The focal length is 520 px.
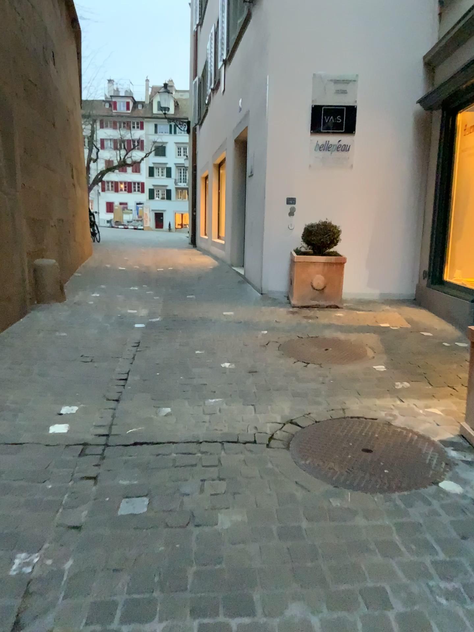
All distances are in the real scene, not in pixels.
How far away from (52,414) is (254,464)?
1198 mm

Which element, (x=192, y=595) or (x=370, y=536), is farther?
(x=370, y=536)

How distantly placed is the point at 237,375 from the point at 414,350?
146 centimetres

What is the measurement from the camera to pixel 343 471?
231 centimetres

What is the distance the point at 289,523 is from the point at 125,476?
2.49 feet

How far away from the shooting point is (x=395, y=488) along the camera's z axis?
2.17 metres

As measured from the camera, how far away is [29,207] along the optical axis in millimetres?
4902

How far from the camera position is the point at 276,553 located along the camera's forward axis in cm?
178

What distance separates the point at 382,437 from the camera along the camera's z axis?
8.66 feet

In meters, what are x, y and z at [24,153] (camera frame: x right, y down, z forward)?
(-1.92, -1.42, 4.76)

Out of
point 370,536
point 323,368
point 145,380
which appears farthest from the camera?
point 323,368

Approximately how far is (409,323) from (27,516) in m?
3.73

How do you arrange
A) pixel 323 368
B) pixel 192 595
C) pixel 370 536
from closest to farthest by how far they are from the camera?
pixel 192 595
pixel 370 536
pixel 323 368

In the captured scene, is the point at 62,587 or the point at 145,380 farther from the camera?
the point at 145,380

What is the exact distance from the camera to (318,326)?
4738 millimetres

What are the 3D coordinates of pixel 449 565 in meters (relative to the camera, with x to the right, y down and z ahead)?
(0.70, 0.84, 1.72)

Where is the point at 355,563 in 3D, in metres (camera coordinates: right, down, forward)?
(0.40, 0.84, 1.74)

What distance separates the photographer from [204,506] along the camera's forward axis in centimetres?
206

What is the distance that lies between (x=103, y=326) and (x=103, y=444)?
224cm

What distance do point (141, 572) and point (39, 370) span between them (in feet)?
7.00

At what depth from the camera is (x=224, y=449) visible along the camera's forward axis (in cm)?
253

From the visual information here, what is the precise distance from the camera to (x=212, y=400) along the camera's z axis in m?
3.09
